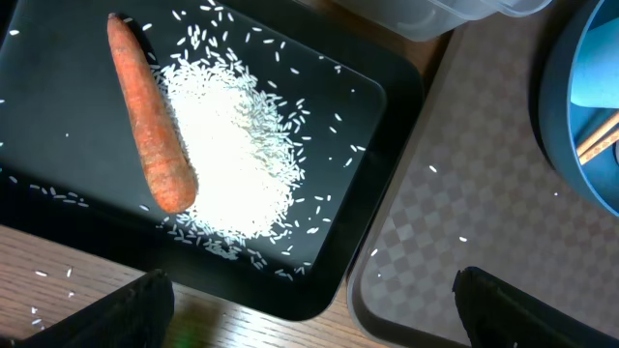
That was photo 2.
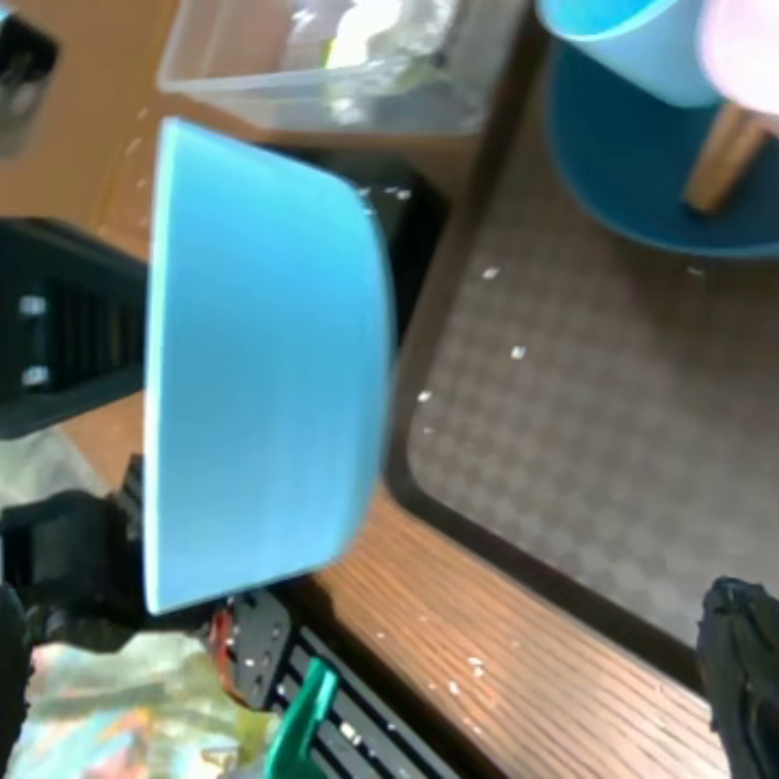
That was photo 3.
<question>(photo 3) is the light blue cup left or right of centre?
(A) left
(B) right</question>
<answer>(A)</answer>
